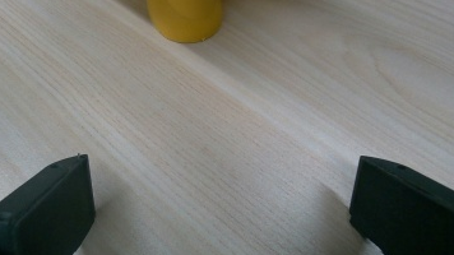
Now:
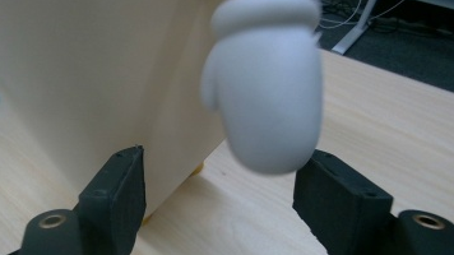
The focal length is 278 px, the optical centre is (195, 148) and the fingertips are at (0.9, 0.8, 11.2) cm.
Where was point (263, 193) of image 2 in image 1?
[417, 8]
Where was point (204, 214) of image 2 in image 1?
[318, 33]
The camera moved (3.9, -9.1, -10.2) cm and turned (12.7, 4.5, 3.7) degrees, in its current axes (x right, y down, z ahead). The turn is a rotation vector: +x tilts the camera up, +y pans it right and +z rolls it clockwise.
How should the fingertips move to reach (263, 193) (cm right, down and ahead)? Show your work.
Match in image 1: (417, 8)
Lens distortion: small
With the camera's turn undone = (417, 8) rotated by (-12.7, -4.5, -3.7) degrees = (361, 72)
Disparity in y = 72 − 193 = -121 px
Pixels from centre = 72 − 148 = -76 px
Depth = (focal length × move down − pixels from centre × move ahead) ÷ disparity = (278 × (-9.1) − (-76) × (-10.2)) ÷ (-121) = (-2529.8 − 775.2) ÷ (-121) = -3305 ÷ (-121) = 27.3 cm
Right of the camera = (x − centre x) × depth ÷ focal length = (263 − 195) × 27.3 ÷ 278 = 6.7 cm
Down from the camera = (y − centre y) × depth ÷ focal length = (193 − 148) × 27.3 ÷ 278 = 4.4 cm
From the fingertips = (right, down, depth) − fingertips = (6.7, 4.4, 27.3) − (0.9, 0.8, 11.2) = (5.8, 3.6, 16.1) cm
Between the fingers? no
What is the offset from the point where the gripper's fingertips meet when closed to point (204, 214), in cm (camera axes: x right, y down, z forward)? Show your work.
Match in image 1: (318, 33)
Lens distortion: small
With the camera's turn undone = (318, 33) rotated by (-12.7, -4.5, -3.7) degrees = (281, 96)
Disparity in y = 96 − 214 = -118 px
Pixels from centre = 96 − 148 = -52 px
Depth = (focal length × move down − pixels from centre × move ahead) ÷ disparity = (278 × (-9.1) − (-52) × (-10.2)) ÷ (-118) = (-2529.8 − 530.4) ÷ (-118) = -3060.2 ÷ (-118) = 25.9 cm
Right of the camera = (x − centre x) × depth ÷ focal length = (204 − 195) × 25.9 ÷ 278 = 0.8 cm
Down from the camera = (y − centre y) × depth ÷ focal length = (214 − 148) × 25.9 ÷ 278 = 6.1 cm
From the fingertips = (right, down, depth) − fingertips = (0.8, 6.1, 25.9) − (0.9, 0.8, 11.2) = (-0.1, 5.3, 14.7) cm
Between the fingers? no
